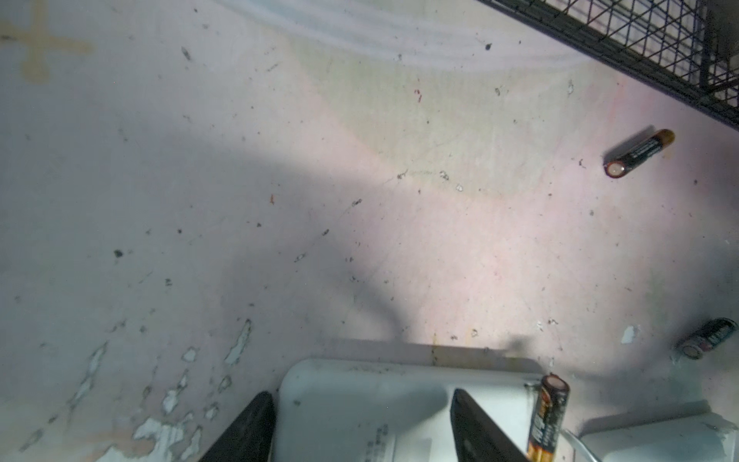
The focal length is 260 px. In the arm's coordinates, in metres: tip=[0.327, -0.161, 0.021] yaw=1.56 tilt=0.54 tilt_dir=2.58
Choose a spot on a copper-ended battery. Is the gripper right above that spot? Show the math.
Copper-ended battery: pixel (547, 417)
Going straight down, the gripper lands at: (357, 402)
Error right in the picture ~ 0.081 m
Error up in the picture ~ -0.014 m
Picture right, in the arm's axes = (cos(yaw), sin(yaw)) = (cos(1.56), sin(1.56)) = (0.011, 1.000)
Picture up, in the arm's axes = (-sin(yaw), cos(yaw)) = (-1.000, 0.011)
Move = error right * picture right + error up * picture up = 0.081 * (0.011, 1.000) + (-0.014) * (-1.000, 0.011) = (0.015, 0.081) m
Goal = tip + move = (0.327, -0.161) + (0.015, 0.081) = (0.342, -0.080) m
Distance to move = sqrt(0.015**2 + 0.081**2) = 0.082 m
Lined up (within 0.02 m)? 0.082 >= 0.02, so no
